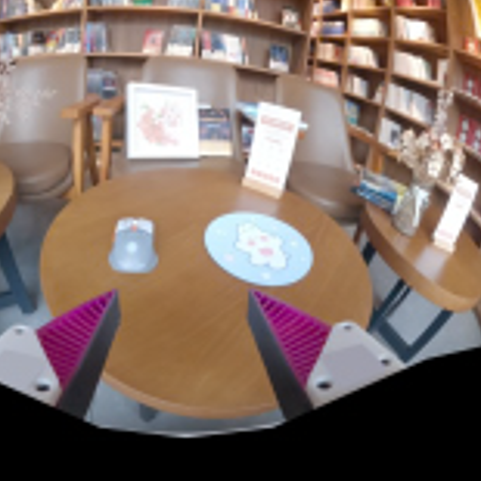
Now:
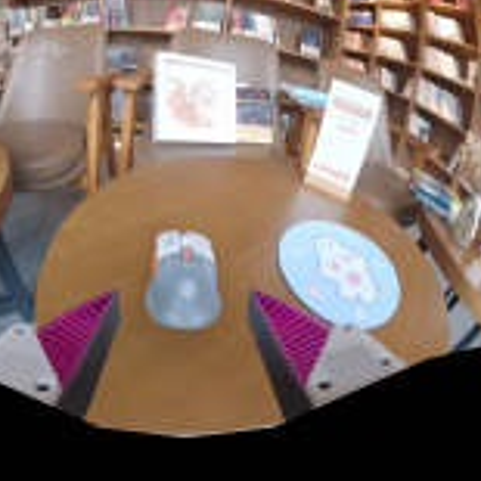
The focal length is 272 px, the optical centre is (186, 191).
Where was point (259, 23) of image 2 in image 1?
[228, 44]
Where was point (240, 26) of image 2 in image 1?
[210, 47]
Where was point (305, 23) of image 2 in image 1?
[274, 39]
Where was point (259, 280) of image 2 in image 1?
[186, 251]
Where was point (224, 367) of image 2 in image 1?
[155, 298]
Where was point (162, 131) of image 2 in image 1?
[134, 150]
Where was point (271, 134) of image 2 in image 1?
[230, 148]
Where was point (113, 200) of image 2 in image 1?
[91, 201]
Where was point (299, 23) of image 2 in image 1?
[268, 40]
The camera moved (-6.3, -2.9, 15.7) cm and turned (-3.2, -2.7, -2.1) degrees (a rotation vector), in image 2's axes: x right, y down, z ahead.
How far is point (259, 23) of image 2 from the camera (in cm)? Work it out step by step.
Match in image 1: (228, 44)
Lens distortion: too large to triangulate
Depth ≈ 155.5 cm
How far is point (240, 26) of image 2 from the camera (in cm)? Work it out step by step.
Match in image 1: (210, 47)
Lens distortion: too large to triangulate
Depth ≈ 156.6 cm
